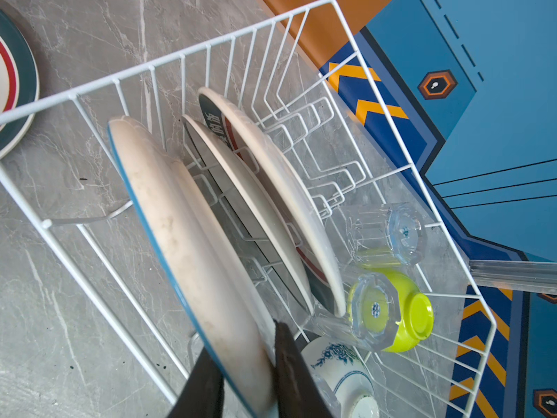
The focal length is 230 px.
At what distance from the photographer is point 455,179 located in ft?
1.639

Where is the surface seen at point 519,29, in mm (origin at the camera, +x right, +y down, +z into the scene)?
(279, -197, 309)

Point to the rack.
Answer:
[154,67]

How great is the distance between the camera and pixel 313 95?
399 millimetres

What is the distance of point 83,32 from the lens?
0.720ft

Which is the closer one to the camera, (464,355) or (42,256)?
(42,256)

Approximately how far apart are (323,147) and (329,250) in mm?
284

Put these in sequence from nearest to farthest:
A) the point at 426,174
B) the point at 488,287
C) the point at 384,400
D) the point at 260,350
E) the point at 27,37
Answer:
1. the point at 260,350
2. the point at 27,37
3. the point at 384,400
4. the point at 426,174
5. the point at 488,287

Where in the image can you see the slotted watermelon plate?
[183,224]

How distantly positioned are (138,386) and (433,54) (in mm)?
529

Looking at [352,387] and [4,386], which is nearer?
[4,386]

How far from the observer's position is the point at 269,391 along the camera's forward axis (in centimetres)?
7.4

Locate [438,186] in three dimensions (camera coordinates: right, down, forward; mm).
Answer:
(325, -44, 530)

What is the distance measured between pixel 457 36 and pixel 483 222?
37.3 cm

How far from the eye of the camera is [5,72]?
17.3cm

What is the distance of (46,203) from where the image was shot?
0.189m

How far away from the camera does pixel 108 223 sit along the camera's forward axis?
21.6cm

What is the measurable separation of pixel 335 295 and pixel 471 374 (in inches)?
23.77

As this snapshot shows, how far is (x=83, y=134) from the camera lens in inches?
8.27
